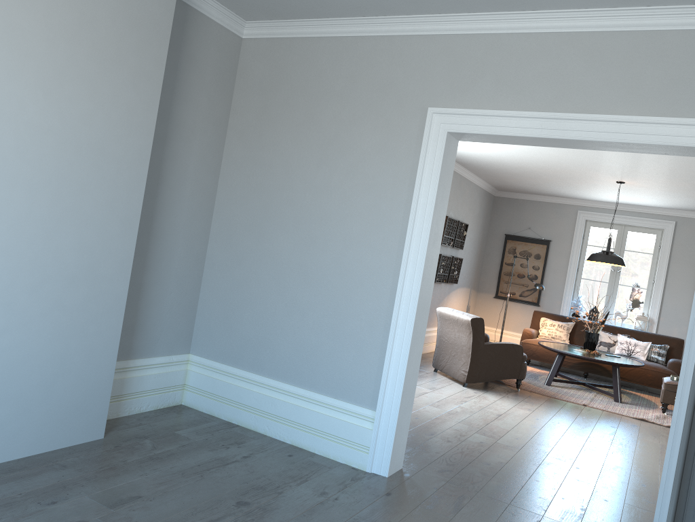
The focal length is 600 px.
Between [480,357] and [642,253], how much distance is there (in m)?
4.49

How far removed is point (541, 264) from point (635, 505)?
264 inches

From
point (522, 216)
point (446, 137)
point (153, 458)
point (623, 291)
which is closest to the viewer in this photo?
point (153, 458)

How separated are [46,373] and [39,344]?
0.16 m

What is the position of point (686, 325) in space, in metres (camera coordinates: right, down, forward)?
(5.17, 1.05, 9.17)

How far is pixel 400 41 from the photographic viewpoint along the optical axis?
147 inches

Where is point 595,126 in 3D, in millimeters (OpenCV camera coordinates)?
(1297, -684, 3146)

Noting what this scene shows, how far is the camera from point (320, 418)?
3.77 m

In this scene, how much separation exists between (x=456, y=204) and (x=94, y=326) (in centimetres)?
655

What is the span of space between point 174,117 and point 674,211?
822cm

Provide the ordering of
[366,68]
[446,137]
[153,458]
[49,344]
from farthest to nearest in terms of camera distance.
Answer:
1. [366,68]
2. [446,137]
3. [153,458]
4. [49,344]

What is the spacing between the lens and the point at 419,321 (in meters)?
3.63

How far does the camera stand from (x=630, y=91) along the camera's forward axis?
122 inches

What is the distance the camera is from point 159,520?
103 inches

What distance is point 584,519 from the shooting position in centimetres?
343

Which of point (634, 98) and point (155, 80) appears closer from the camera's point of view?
point (634, 98)

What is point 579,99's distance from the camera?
321cm

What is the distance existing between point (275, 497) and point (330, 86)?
98.8 inches

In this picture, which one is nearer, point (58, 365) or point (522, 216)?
point (58, 365)

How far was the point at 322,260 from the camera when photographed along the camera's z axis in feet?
12.8

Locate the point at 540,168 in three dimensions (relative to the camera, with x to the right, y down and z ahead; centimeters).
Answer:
(250, -115, 779)

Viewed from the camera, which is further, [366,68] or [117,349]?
[366,68]

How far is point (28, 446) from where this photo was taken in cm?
301
